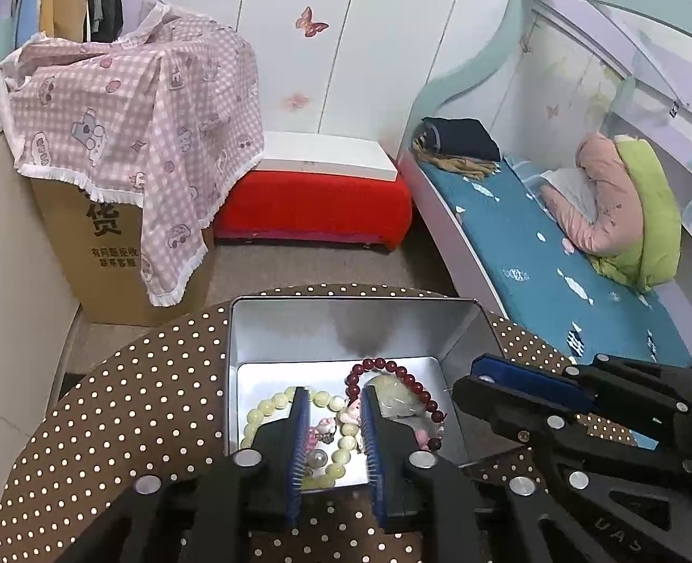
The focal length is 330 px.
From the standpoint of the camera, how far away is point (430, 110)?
1.314 meters

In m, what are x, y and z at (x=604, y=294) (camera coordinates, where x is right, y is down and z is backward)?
(0.963, 0.020, -0.950)

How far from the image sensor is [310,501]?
0.152 metres

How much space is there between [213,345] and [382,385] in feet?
0.385

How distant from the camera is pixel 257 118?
1.080 meters

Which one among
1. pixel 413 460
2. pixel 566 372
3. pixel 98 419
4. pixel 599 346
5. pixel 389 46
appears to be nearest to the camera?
pixel 413 460

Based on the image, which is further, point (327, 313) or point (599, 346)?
point (599, 346)

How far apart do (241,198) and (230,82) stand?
445 mm

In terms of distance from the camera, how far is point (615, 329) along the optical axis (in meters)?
0.822

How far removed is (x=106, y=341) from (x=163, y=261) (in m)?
0.582

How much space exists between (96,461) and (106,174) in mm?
600

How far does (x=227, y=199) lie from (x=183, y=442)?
3.627ft

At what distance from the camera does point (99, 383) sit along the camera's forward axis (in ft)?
0.550

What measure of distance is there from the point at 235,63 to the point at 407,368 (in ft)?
3.354

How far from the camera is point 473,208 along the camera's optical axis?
1.078 metres

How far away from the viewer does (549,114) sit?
133.6 centimetres

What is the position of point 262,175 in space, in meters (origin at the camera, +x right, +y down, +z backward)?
(-0.293, -0.385, -1.113)

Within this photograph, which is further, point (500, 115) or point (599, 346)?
point (500, 115)

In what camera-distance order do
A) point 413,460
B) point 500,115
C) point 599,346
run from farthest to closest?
point 500,115 > point 599,346 > point 413,460

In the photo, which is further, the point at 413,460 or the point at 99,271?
the point at 99,271

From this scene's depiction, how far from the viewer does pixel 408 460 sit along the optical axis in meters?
0.074

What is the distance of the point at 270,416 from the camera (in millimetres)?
180

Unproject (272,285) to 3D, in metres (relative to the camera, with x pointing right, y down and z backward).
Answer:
(-0.280, 0.013, -1.240)
